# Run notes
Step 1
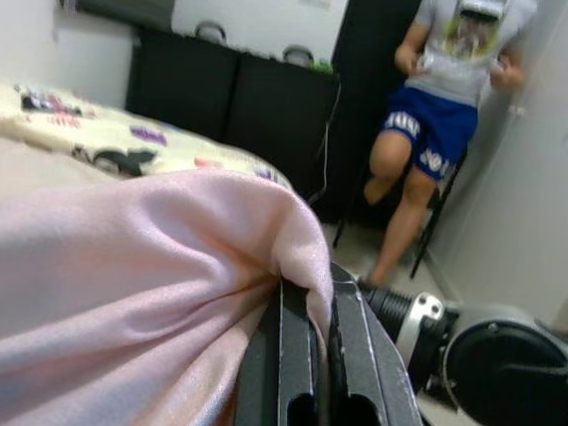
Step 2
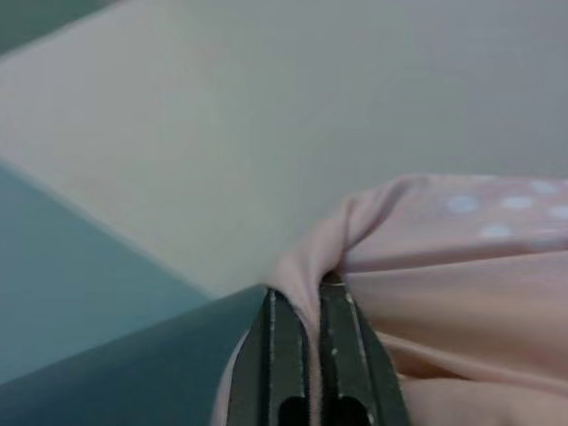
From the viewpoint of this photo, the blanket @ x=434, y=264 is 0.11m away.
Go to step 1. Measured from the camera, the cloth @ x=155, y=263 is 0.09m away.
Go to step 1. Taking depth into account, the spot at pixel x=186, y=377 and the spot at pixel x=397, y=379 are 0.04m apart.
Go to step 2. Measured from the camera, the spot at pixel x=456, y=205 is 0.12m away.
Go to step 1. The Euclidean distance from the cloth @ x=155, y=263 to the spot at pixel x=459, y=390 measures 0.22m.
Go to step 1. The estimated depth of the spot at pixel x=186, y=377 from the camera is 0.08m.
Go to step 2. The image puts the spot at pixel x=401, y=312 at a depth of 0.10m.
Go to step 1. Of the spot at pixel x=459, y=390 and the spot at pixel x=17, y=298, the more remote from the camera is the spot at pixel x=459, y=390.
